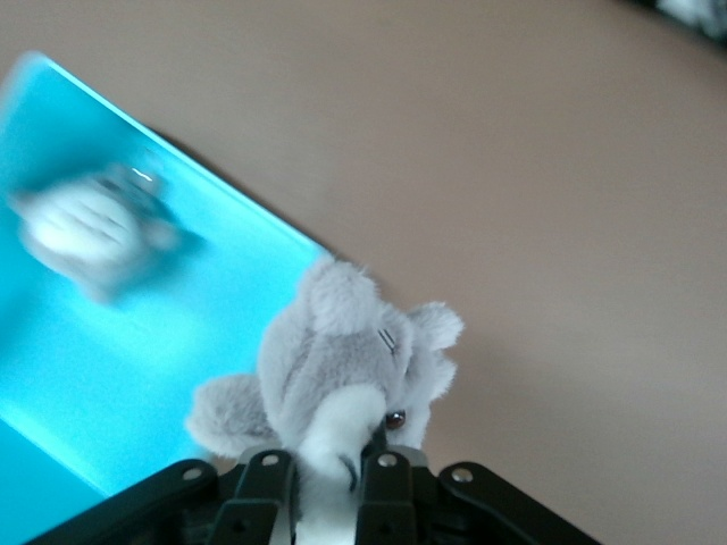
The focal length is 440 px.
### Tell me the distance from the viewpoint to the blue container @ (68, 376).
40 cm.

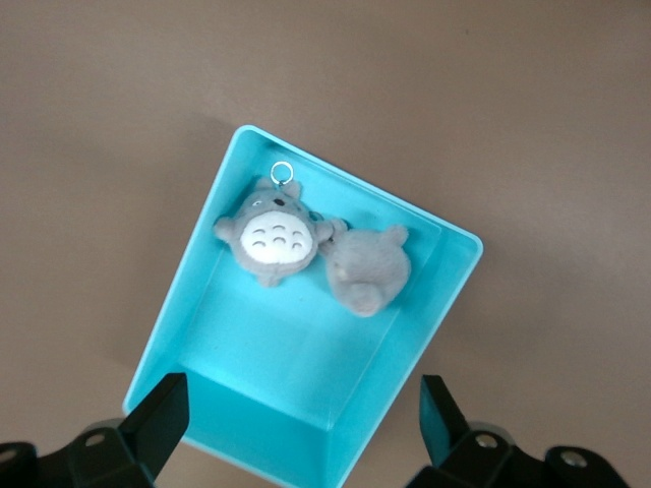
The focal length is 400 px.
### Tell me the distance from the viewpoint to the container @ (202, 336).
49 cm.

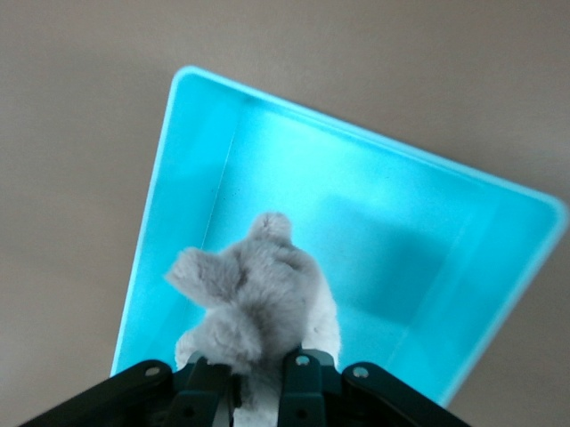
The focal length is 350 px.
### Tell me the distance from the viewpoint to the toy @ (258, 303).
13 cm.

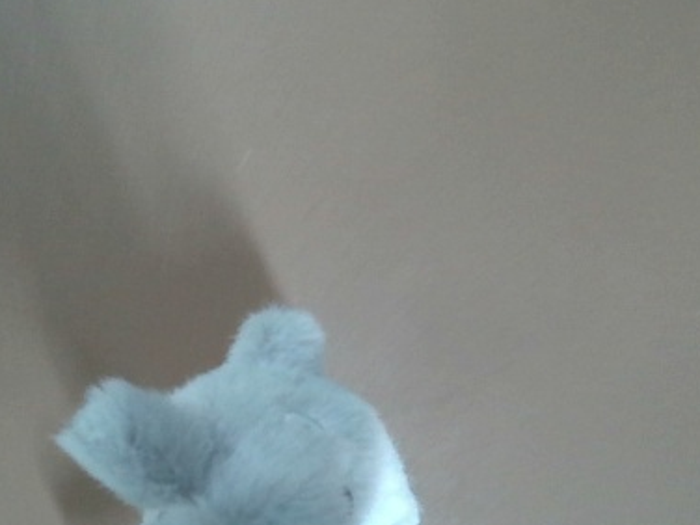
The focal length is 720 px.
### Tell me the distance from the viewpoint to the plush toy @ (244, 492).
13 cm.

